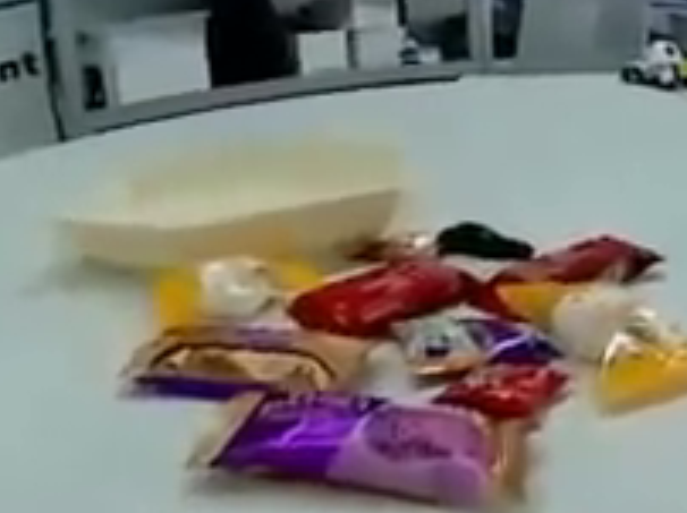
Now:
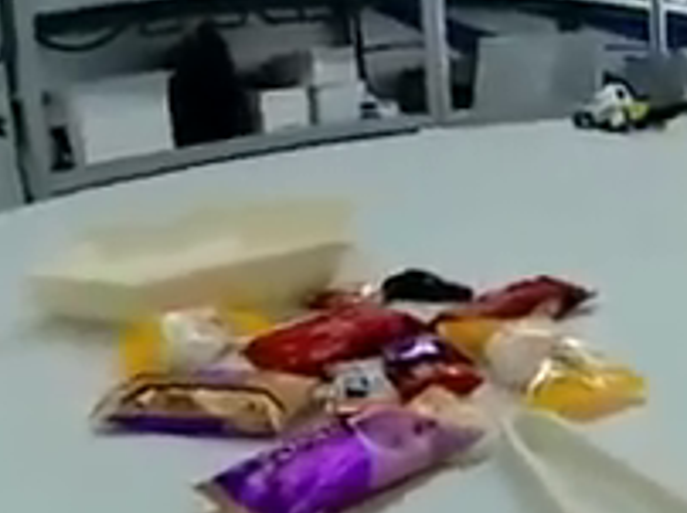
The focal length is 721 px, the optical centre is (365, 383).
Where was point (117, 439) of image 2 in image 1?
[148, 402]
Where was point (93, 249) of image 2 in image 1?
[126, 191]
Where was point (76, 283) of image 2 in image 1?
[110, 228]
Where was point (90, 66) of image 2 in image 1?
[125, 5]
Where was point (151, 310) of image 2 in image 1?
[189, 258]
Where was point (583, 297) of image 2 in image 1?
[651, 260]
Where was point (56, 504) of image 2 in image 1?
[79, 476]
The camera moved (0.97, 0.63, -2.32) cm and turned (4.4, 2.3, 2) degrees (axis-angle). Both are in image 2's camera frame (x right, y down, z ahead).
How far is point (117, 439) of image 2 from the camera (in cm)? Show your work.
Match in image 1: (148, 402)
Lens distortion: too large to triangulate
Depth by eye: about 25.8 cm
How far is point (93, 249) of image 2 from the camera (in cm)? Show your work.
Match in image 1: (126, 191)
Lens distortion: too large to triangulate
Depth by eye: about 48.0 cm
